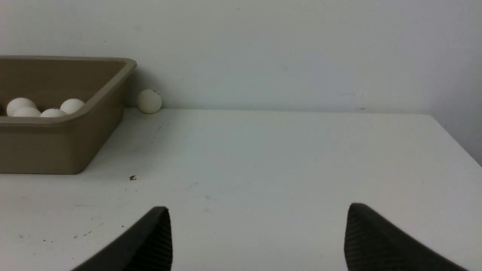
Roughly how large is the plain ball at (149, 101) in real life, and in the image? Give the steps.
Real size ≈ 4.2 cm
Edge pixels: (149, 89), (149, 113)
Apparent size = 113 − 89 = 24 px
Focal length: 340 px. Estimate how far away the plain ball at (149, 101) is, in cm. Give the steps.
Depth = focal length × real size / apparent size = 340 × 4.2 / 24 = 59.5 cm
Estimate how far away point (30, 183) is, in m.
0.417
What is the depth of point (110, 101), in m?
0.484
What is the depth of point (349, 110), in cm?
60.5
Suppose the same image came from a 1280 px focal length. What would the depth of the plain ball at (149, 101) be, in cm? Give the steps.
Depth = focal length × real size / apparent size = 1280 × 4.2 / 24 = 224.0 cm
